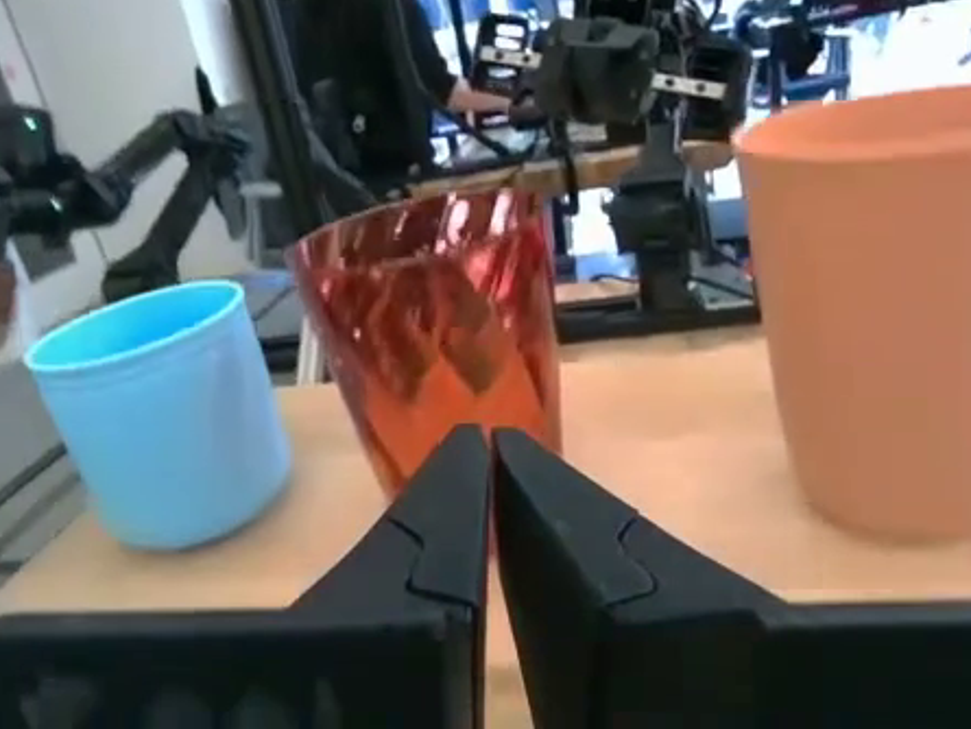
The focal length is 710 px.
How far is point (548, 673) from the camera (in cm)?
7.7
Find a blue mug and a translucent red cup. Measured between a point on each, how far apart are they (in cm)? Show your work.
Blue mug: at (149, 372), depth: about 25.0 cm
Translucent red cup: at (426, 273), depth: about 20.6 cm
Gap in the image plane: about 10.4 cm
Depth gap = 25.0 - 20.6 = 4.4 cm
Total distance = sqrt(gap in the image plane^2 + depth gap^2) = sqrt(10.4^2 + 4.4^2) = 11.3 cm
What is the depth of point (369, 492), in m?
0.305
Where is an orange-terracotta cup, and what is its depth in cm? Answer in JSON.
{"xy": [921, 190], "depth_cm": 16.1}
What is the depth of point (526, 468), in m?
0.089
